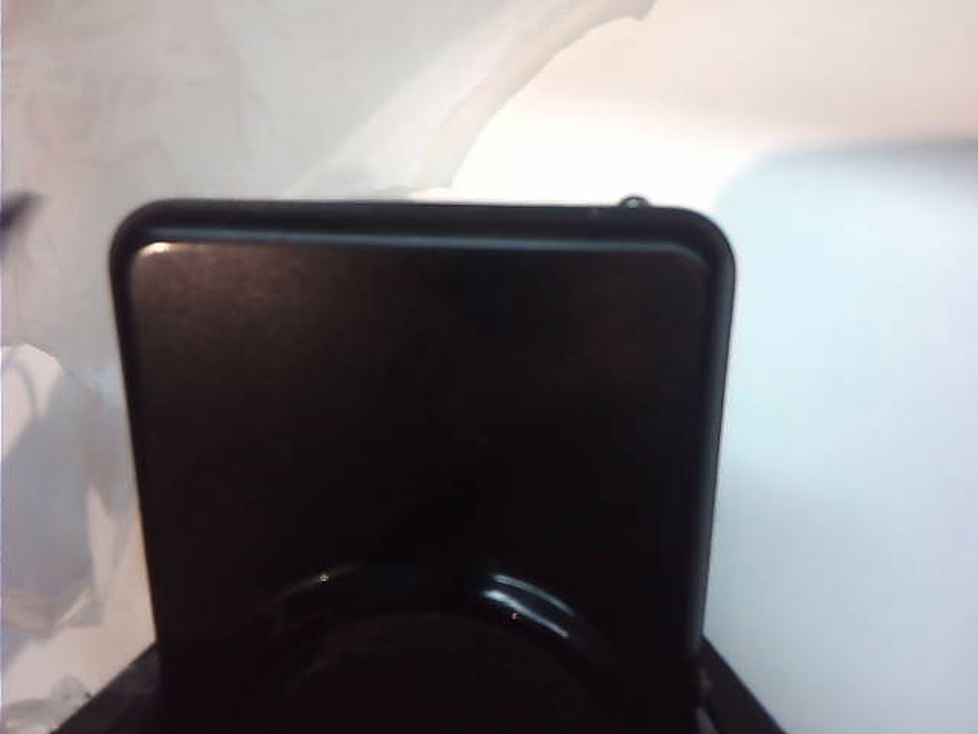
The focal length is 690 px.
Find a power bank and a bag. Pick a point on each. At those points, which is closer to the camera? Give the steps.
Power bank: pixel (420, 444), depth ≈ 7.7 cm
Bag: pixel (231, 107), depth ≈ 21.3 cm
Comparison: 7.7 < 21.3
Answer: power bank
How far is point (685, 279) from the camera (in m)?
0.072
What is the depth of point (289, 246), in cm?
7.3
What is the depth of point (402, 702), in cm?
7.8
